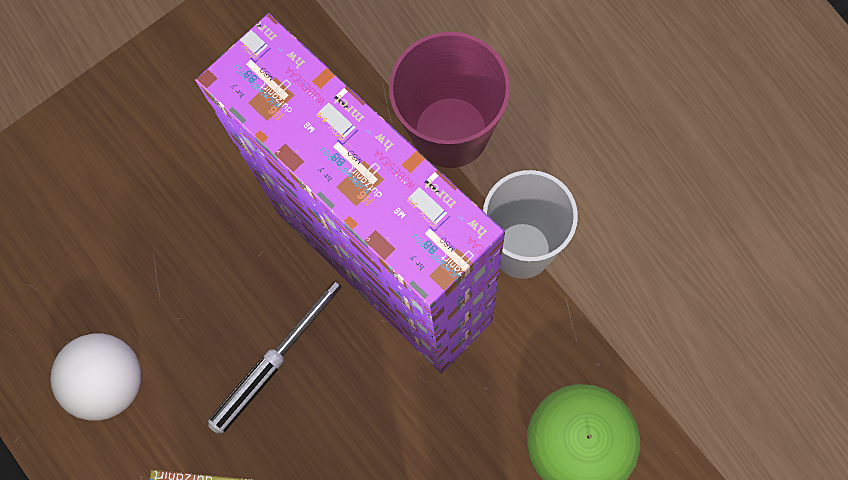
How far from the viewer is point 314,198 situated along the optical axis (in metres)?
0.591

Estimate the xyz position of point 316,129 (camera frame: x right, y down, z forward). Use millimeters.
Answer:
(-60, -62, 588)

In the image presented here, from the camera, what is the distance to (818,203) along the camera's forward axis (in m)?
0.854

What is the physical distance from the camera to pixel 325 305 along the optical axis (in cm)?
83.8

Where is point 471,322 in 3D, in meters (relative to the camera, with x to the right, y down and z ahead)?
(0.034, 0.058, 0.741)

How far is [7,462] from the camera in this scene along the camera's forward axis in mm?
1490

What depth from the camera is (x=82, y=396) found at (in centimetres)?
77.4

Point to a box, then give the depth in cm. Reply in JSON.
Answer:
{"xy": [359, 191], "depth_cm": 57.8}

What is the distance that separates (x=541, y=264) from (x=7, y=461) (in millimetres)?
1035

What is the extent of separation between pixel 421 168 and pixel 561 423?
0.845 feet

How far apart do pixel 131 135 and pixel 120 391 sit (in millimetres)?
230

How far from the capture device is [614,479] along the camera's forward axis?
74.5 cm

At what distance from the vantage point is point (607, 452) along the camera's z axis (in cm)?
73.7

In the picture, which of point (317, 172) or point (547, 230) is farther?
point (547, 230)

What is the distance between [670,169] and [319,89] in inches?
14.95

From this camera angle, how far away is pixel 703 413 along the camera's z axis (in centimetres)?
81.5

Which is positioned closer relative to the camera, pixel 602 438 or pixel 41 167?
pixel 602 438

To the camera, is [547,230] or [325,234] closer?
[325,234]

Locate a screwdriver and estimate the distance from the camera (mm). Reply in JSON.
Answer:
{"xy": [265, 368], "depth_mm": 820}
